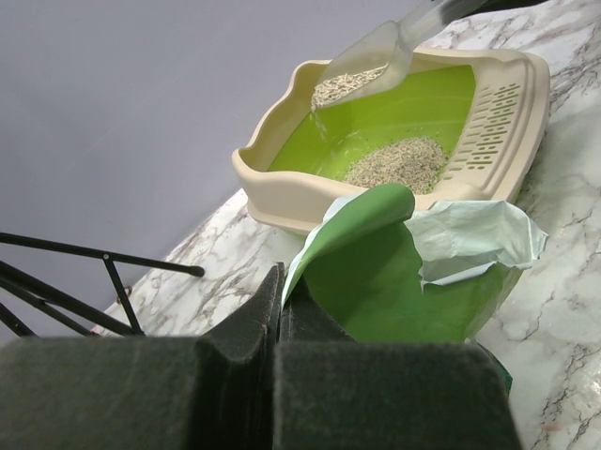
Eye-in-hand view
camera to the spot at (491,74) distance pls
Give it in inches.
16.0 inches.

How far does the spot at (120,312) lie from the point of view of this shot? Give it in inches.
28.1 inches.

How far does the spot at (366,22) lie from the point of view of this shot? Give it in inches.
28.1 inches.

Given the spot at (228,63) and the spot at (395,250), return the one closer to the camera.
The spot at (395,250).

What depth would a depth sensor at the camera report for the spot at (124,230)? Give it in inches.
27.8 inches.

depth of the spot at (556,368)
Give it in inches.
11.6 inches.

Measure how far the spot at (556,368) and the spot at (120,312) are from each other. Give it in inches.
27.6 inches.

